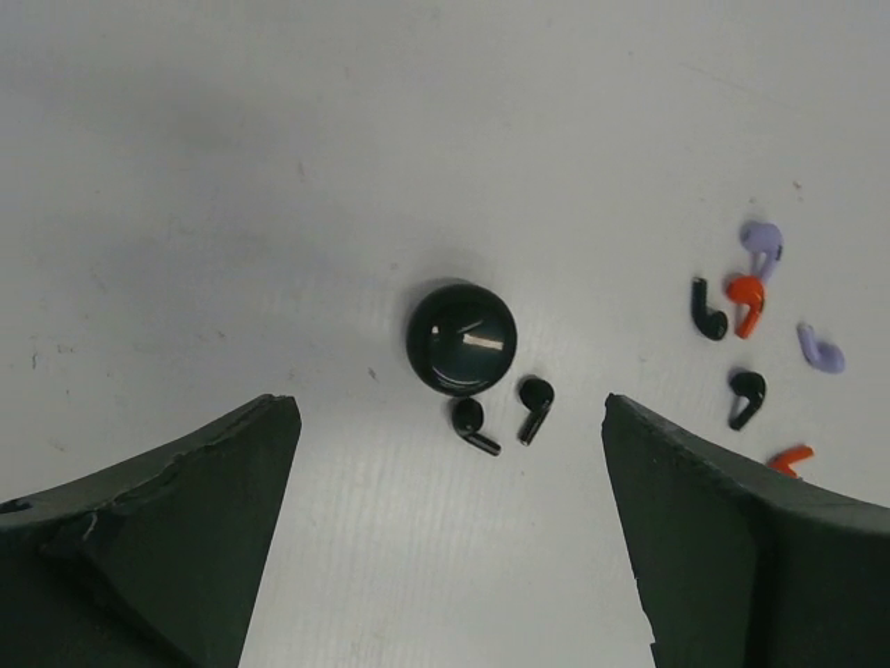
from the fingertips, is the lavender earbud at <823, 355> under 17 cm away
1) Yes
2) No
2)
